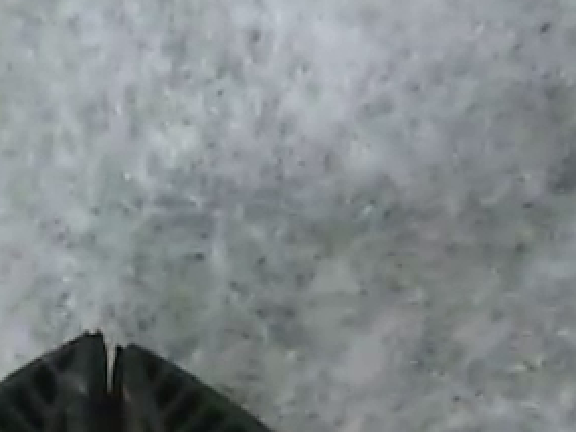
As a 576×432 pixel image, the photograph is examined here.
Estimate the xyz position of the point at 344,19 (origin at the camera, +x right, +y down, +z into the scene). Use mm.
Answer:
(7, -25, 119)

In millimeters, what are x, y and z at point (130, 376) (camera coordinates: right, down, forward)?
(-20, 20, 113)

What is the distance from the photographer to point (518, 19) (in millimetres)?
122

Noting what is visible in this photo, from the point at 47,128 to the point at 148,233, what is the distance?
1.9 cm

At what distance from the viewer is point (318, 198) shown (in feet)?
0.405

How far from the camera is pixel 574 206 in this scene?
0.426 ft

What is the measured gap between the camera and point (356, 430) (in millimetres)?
133

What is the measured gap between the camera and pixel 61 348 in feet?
0.378

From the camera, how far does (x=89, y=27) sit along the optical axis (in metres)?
0.113

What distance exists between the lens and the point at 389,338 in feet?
0.427

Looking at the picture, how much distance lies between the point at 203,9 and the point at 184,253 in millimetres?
32

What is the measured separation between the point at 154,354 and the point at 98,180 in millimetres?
24

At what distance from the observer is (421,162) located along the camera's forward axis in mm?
125

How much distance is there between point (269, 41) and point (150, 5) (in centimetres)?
1.6

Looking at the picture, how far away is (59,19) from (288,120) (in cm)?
3.2

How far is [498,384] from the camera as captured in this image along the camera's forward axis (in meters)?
0.135

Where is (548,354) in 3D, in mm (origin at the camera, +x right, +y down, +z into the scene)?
(37, 20, 135)
